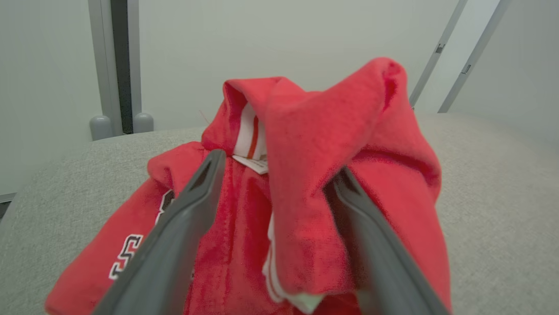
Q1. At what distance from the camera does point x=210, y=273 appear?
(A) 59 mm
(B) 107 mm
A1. (B) 107 mm

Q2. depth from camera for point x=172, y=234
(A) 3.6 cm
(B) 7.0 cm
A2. (B) 7.0 cm

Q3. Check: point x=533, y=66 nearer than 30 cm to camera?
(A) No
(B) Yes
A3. (A) No

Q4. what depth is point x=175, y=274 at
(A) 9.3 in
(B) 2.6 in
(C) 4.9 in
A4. (B) 2.6 in

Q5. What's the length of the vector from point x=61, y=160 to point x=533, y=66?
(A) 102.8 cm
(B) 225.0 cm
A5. (A) 102.8 cm

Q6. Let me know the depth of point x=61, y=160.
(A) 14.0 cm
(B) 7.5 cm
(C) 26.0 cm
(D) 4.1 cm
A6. (C) 26.0 cm

